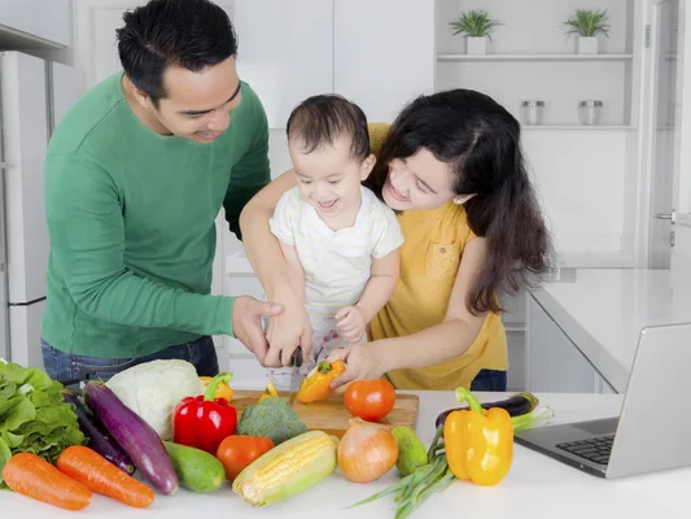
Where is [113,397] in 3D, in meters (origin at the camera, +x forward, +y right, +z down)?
(1.17, -0.32, 0.19)

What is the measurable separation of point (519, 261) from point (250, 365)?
2.27 m

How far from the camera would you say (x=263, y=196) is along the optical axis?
191 cm

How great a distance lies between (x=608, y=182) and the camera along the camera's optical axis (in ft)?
15.6

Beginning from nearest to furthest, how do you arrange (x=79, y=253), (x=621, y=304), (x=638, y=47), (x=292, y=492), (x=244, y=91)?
(x=292, y=492) → (x=79, y=253) → (x=244, y=91) → (x=621, y=304) → (x=638, y=47)

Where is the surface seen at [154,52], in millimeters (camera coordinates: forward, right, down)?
(1534, -341, -370)

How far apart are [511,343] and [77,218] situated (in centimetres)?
345

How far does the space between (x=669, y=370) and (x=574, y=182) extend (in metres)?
3.83

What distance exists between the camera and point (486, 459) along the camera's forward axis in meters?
1.09

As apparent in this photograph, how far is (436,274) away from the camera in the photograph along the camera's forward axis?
1.85 m

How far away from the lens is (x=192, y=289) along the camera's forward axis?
2014mm

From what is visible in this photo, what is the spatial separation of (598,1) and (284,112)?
189 cm

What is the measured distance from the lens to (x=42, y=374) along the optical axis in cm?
116

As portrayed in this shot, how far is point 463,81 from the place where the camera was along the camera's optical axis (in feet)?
15.4

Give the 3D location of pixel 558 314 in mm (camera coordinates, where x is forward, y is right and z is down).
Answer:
(2755, 688, 178)

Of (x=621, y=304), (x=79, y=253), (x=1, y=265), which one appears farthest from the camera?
(x=1, y=265)

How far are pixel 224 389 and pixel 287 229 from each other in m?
0.53

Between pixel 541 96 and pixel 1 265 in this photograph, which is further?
pixel 541 96

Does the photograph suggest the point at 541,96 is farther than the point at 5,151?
Yes

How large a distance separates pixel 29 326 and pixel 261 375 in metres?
1.04

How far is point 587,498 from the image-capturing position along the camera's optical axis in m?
1.09

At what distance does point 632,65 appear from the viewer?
180 inches

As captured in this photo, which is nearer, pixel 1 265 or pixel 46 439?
pixel 46 439
